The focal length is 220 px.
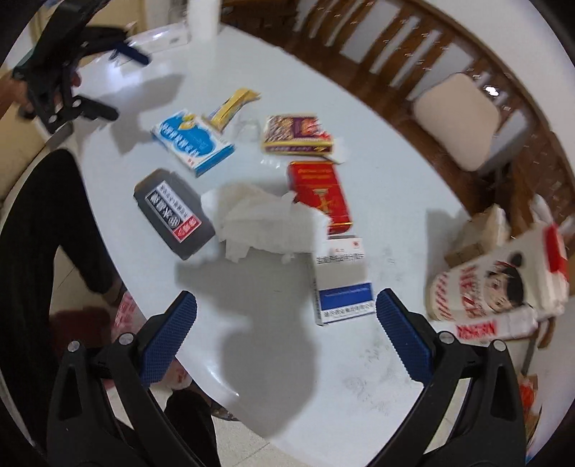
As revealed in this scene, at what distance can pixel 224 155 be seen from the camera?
0.827ft

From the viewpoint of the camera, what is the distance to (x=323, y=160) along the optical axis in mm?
286

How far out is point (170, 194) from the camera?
201 mm

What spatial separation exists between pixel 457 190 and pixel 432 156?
176 mm

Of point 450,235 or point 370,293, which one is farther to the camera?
point 450,235

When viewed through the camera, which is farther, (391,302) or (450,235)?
(450,235)

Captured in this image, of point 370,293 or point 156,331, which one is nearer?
point 156,331

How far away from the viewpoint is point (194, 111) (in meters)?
0.280

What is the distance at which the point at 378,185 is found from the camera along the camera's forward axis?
0.965 ft

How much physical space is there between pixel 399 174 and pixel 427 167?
0.092 m

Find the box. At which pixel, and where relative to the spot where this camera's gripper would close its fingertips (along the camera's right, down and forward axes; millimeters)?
(343, 283), offset (53, 15, 81)

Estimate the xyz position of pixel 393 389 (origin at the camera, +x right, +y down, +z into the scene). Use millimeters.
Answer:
(128, 191, 193)

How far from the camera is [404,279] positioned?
0.248 meters

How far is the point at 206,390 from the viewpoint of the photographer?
16.7cm

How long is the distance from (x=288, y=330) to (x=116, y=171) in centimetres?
29.2

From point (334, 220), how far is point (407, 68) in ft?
3.672

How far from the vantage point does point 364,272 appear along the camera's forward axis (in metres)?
0.218

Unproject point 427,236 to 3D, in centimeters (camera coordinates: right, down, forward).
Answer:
(20.6, 0.8, 28.1)
